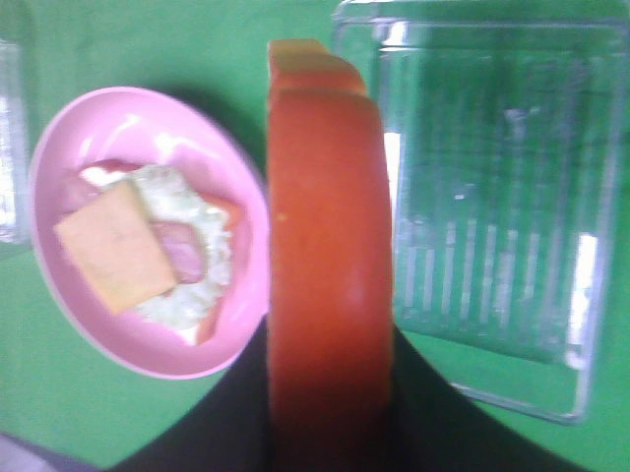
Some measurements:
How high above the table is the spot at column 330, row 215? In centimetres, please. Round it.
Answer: Its height is 23 centimeters.
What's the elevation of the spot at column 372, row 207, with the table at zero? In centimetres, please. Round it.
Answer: Its height is 23 centimeters.
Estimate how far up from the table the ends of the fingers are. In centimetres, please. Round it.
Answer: The drop is 19 centimeters.
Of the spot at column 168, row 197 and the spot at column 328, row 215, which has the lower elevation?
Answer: It's the spot at column 168, row 197.
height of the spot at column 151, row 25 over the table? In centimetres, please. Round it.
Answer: Its height is 0 centimeters.
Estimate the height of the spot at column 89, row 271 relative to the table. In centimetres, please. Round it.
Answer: Its height is 3 centimeters.
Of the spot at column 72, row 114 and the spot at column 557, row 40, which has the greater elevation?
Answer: It's the spot at column 72, row 114.
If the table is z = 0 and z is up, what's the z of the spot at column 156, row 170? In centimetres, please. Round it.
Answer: It's 3 centimeters up.
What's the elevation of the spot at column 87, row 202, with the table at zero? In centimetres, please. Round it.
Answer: It's 3 centimeters up.
